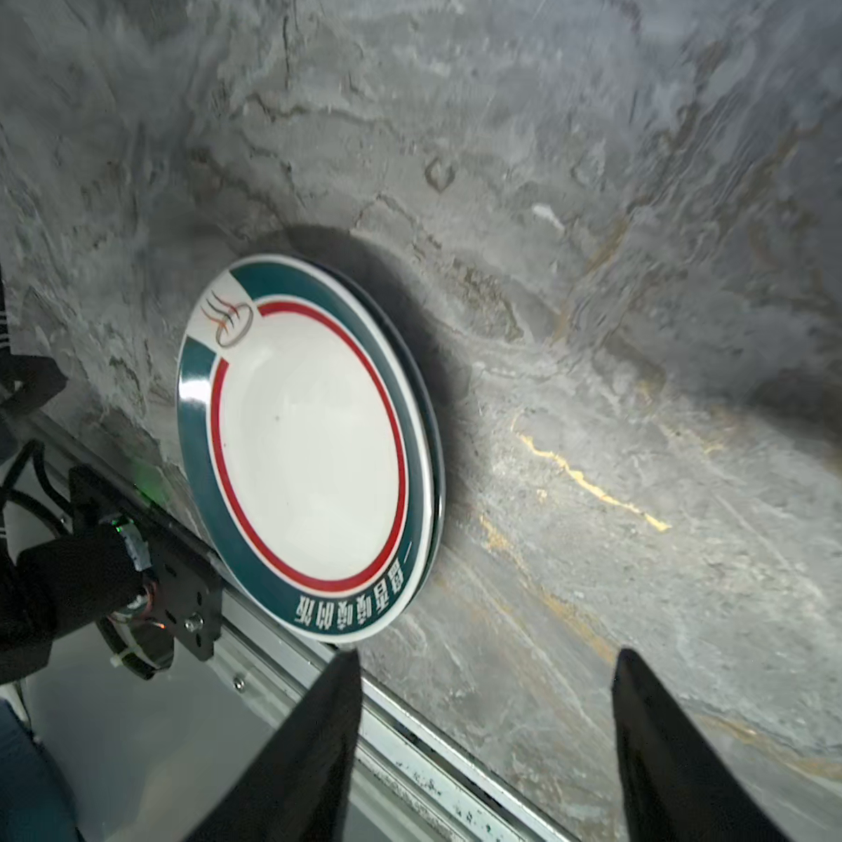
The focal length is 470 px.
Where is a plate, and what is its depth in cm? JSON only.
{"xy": [305, 428], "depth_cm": 24.2}
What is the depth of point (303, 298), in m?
0.21
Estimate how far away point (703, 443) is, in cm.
15.9
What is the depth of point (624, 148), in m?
0.15
